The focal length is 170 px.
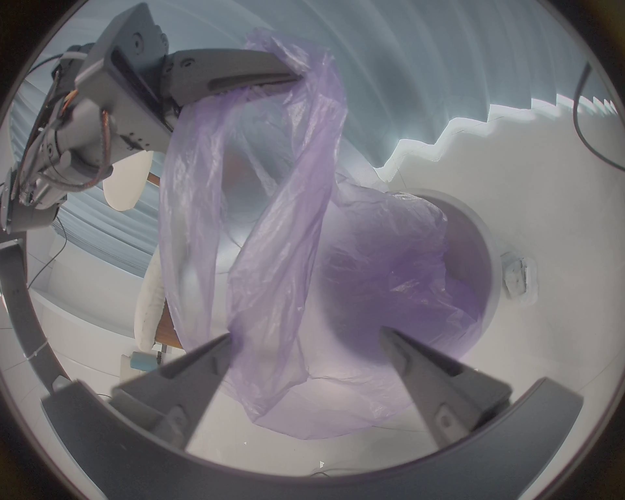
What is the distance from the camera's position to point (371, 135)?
1.488 ft

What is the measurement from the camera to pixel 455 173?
35.2 cm

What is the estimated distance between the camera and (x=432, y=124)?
36.7 cm

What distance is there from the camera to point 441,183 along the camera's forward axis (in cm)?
37.3

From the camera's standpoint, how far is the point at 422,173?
1.399ft

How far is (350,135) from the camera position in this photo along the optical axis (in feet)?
1.46

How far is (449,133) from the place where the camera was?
0.39 m

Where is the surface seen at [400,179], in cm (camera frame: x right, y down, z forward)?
(29.0, -23.4, 48.3)

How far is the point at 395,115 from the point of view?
0.42m

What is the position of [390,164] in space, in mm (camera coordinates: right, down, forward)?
(278, -304, 515)

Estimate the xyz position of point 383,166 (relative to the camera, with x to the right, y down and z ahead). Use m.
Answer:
(0.254, -0.300, 0.527)

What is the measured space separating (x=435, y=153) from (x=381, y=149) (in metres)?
0.18

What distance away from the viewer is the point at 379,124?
43.0cm
